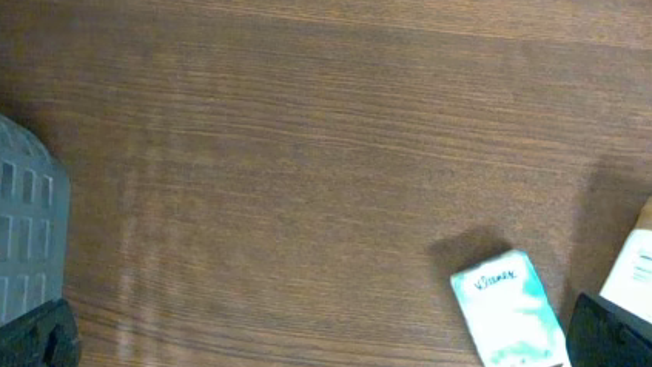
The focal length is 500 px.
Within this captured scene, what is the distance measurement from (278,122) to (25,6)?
259 mm

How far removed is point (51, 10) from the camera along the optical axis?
17.10 inches

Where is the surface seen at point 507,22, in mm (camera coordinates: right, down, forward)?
(148, -132, 399)

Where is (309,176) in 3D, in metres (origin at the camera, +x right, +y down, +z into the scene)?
(-0.013, -0.006, 0.394)

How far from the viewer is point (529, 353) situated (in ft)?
1.101

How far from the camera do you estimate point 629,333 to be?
0.081m

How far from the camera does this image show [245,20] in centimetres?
41.8

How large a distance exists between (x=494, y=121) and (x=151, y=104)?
278mm

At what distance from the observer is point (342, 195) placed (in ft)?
1.278

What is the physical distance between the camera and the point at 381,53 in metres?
0.404

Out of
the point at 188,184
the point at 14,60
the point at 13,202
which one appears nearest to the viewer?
the point at 13,202

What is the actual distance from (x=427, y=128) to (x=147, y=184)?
228 mm

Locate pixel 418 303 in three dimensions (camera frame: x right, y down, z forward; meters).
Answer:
(0.068, 0.087, 0.373)

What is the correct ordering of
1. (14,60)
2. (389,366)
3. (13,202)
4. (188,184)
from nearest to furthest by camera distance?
(13,202) → (389,366) → (188,184) → (14,60)

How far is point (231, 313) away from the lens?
0.383 meters

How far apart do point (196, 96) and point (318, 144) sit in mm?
110

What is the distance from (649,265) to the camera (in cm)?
32.8

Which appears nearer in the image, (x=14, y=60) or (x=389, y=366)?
(x=389, y=366)

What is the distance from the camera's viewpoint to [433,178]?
15.19 inches

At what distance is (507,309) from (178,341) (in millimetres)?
239

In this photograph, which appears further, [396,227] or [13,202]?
[396,227]

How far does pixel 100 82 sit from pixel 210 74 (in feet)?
0.313
